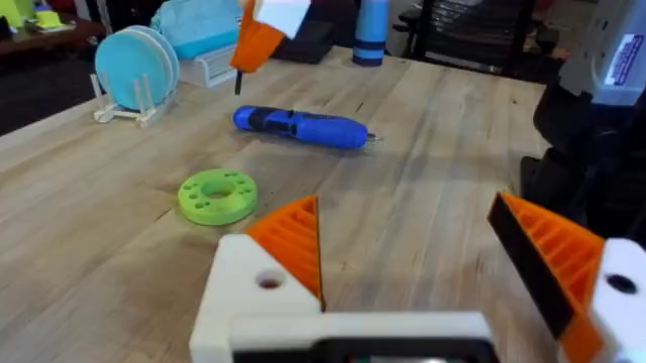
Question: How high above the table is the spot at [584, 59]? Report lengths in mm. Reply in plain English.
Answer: Its height is 186 millimeters.

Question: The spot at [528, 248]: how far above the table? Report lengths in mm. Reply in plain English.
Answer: It's 192 millimeters up.

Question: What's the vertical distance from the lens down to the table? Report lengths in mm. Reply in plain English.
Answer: The camera is at 287 millimeters.

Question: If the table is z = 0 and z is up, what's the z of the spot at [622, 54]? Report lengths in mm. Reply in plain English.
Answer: Its height is 202 millimeters.

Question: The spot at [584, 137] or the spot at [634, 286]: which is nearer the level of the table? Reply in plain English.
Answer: It's the spot at [584, 137].

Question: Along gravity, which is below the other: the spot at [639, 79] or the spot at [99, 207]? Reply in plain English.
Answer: The spot at [99, 207] is lower.

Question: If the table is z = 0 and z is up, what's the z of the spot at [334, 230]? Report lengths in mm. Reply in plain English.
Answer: Its height is 0 millimeters.

